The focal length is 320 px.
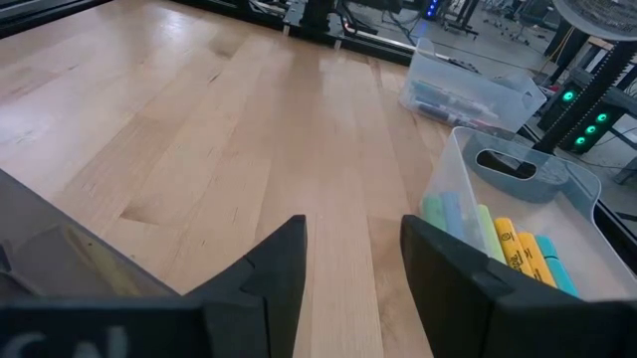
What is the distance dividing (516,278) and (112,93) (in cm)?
38.3

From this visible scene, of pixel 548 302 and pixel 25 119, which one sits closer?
pixel 548 302

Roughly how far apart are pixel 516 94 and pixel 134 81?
491mm

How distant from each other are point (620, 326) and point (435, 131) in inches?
19.19

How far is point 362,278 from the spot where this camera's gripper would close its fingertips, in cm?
15.0

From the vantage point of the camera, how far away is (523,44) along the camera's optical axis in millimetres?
3614

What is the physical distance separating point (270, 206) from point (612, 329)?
24.9cm

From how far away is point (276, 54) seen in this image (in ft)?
1.786

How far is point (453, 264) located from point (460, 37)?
3979 millimetres

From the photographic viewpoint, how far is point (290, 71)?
19.90 inches

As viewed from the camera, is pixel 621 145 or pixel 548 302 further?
pixel 621 145

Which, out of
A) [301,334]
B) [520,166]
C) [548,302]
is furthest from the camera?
[520,166]

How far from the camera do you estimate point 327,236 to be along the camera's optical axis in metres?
0.267

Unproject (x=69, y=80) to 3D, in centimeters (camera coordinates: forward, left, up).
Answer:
(32.9, 25.1, 10.2)

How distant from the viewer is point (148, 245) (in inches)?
8.50

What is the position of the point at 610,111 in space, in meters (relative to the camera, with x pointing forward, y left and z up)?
(2.280, -2.126, 0.477)

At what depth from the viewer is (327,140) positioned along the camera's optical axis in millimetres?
382

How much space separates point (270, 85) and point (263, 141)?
14.0 centimetres

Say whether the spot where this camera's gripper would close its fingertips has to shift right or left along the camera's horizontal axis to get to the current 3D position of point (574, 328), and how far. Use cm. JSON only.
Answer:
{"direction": "right", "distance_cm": 2.2}

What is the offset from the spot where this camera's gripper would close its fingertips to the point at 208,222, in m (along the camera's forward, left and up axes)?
(0.135, 0.090, -0.015)

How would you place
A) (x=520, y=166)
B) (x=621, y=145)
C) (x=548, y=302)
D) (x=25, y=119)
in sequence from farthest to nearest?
(x=621, y=145) → (x=520, y=166) → (x=25, y=119) → (x=548, y=302)

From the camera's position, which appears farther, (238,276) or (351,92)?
(351,92)

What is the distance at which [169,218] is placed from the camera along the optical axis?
23.7 cm

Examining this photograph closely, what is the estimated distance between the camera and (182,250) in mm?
220

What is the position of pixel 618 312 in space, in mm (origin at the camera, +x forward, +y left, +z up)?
(35, -33, -15)

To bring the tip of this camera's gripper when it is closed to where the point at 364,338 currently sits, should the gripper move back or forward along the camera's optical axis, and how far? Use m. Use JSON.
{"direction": "forward", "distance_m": 0.100}

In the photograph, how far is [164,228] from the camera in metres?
0.229
